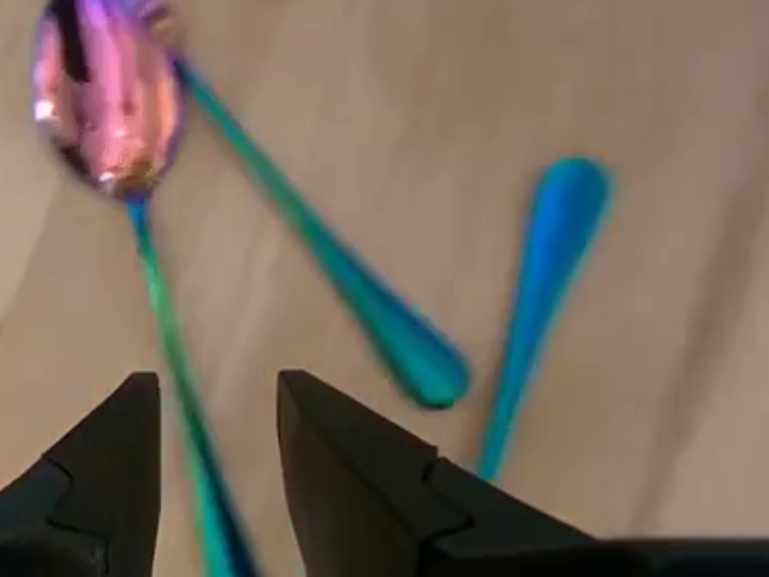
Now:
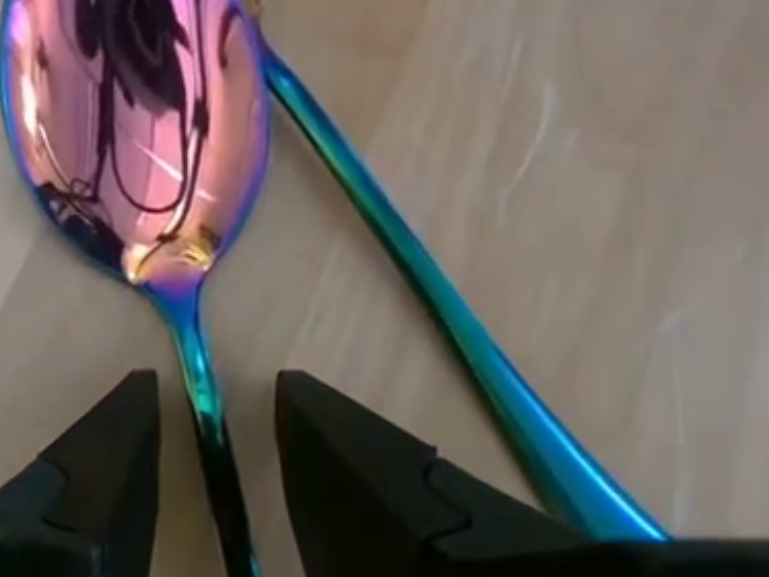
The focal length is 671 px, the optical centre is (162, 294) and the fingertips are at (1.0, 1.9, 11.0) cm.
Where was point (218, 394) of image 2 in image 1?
[161, 259]
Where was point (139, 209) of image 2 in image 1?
[103, 152]
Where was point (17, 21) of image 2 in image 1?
[38, 71]
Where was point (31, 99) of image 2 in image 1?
[48, 108]
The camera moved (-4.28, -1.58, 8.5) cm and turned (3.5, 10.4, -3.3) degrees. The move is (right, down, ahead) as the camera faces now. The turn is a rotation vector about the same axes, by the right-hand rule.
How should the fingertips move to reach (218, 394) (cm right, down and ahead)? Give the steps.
Match in image 1: (161, 259)
Lens distortion: small
Without the rotation = (161, 259) rotated by (-3.5, -10.4, 3.3) degrees = (39, 296)
Parallax in x = 39 - 218 = -179 px
Pixels from centre = 39 - 162 = -123 px
Depth = (focal length * move right - pixels from centre * move ahead) / parallax = (671 * (-4.28) - (-123) * 8.5) / (-179) = (-2871.88 - (-1045.5)) / (-179) = -1826.38 / (-179) = 10.2 cm
Right of the camera = (x - centre x) * depth / focal length = (218 - 162) * 10.2 / 671 = 0.9 cm
Down from the camera = (y - centre y) * depth / focal length = (394 - 294) * 10.2 / 671 = 1.5 cm
Offset = (right, down, depth) - fingertips = (0.9, 1.5, 10.2) - (1.0, 1.9, 11.0) = (-0.1, -0.4, -0.8) cm
Is that point where the fingertips would close? yes
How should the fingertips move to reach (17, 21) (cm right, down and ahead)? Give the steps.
Match in image 1: (38, 71)
Lens distortion: small
Without the rotation = (38, 71) rotated by (-3.5, -10.4, 3.3) degrees = (-77, 95)
Parallax in x = -77 - 17 = -94 px
Pixels from centre = -77 - 162 = -239 px
Depth = (focal length * move right - pixels from centre * move ahead) / parallax = (671 * (-4.28) - (-239) * 8.5) / (-94) = (-2871.88 - (-2031.5)) / (-94) = -840.38 / (-94) = 8.9 cm
Right of the camera = (x - centre x) * depth / focal length = (17 - 162) * 8.9 / 671 = -1.9 cm
Down from the camera = (y - centre y) * depth / focal length = (21 - 294) * 8.9 / 671 = -3.6 cm
Offset = (right, down, depth) - fingertips = (-1.9, -3.6, 8.9) - (1.0, 1.9, 11.0) = (-2.9, -5.5, -2.1) cm
Is that point where the fingertips would close? no
